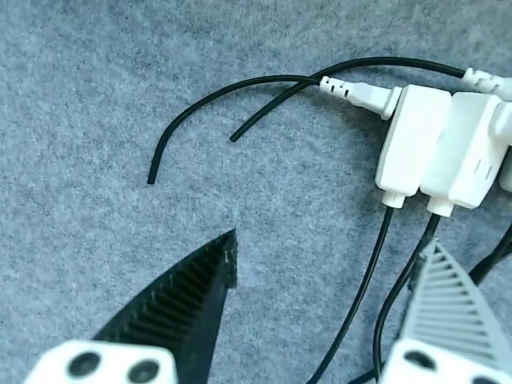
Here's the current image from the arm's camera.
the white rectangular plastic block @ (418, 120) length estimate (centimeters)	5.5
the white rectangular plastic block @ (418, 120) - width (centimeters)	2.0
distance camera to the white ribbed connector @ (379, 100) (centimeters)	16.8
